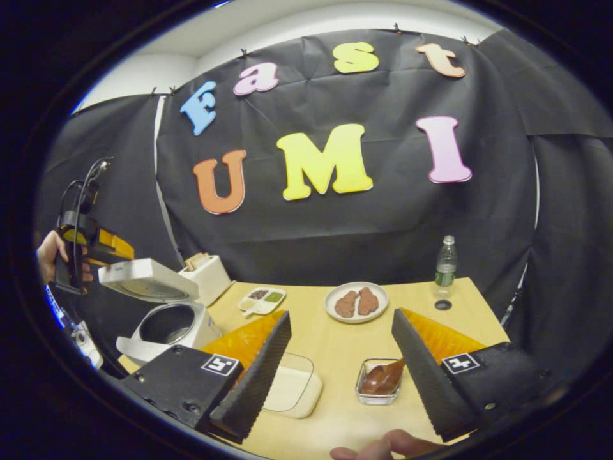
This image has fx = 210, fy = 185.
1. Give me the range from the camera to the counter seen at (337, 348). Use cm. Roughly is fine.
43 cm
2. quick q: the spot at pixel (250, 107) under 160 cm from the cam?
yes
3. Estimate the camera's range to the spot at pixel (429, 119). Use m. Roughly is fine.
0.56 m
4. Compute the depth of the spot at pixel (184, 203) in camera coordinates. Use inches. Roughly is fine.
37 in
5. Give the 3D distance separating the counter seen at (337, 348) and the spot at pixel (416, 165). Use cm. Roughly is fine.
72 cm
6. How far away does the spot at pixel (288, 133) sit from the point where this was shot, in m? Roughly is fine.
0.76 m
